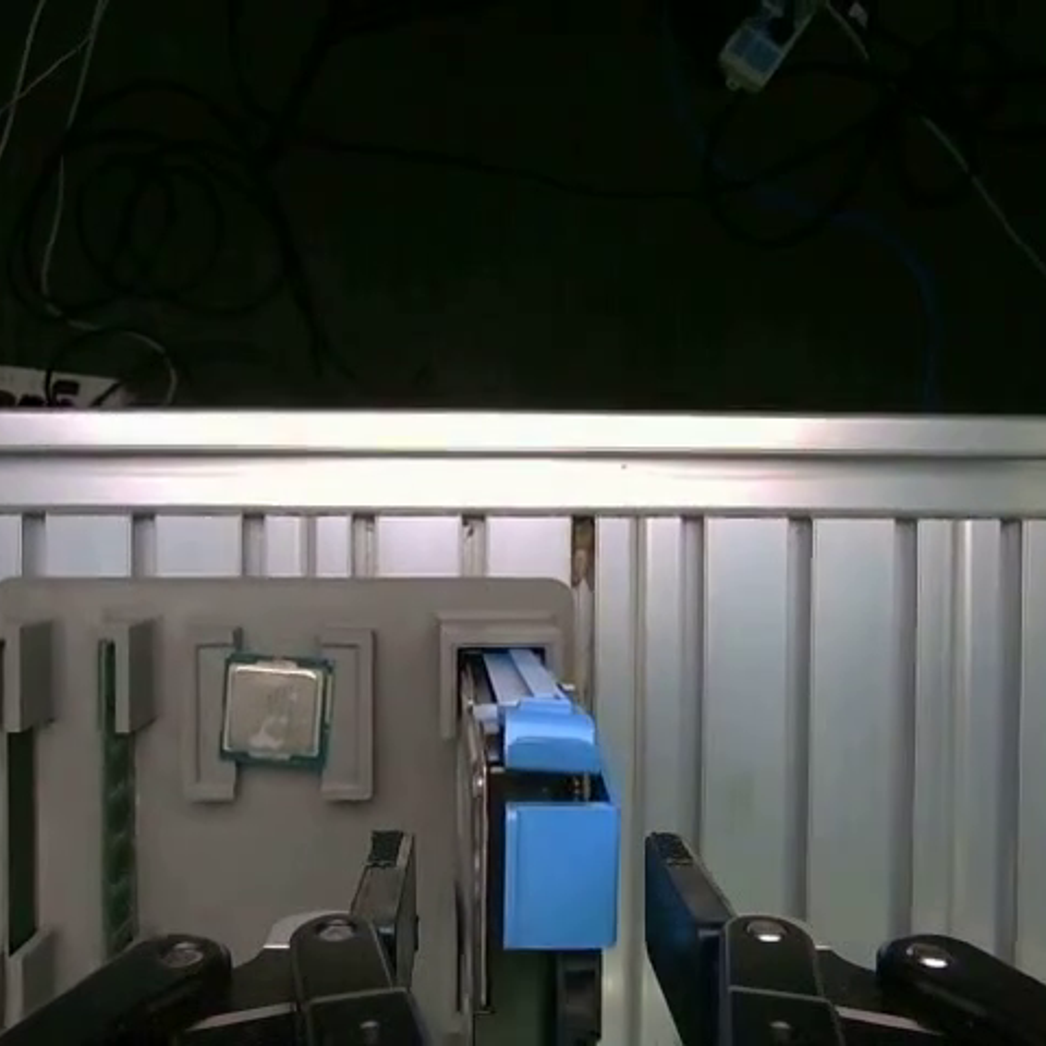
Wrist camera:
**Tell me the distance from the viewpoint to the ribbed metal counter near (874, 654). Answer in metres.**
0.315 metres, roughly.

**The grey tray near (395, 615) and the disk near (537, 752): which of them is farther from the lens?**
the grey tray

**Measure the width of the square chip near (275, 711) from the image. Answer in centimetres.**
3.4 centimetres

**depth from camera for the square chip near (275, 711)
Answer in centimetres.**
Roughly 29.0 centimetres from the viewpoint.

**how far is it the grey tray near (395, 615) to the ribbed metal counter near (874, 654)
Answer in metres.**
I'd say 0.176 metres.

